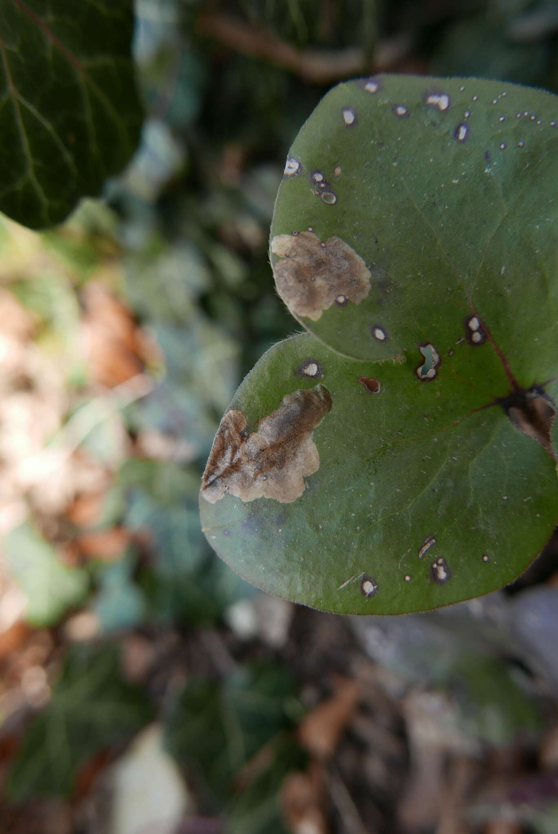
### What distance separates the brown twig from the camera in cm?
11.9 cm

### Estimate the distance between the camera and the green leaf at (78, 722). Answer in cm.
16.1 cm

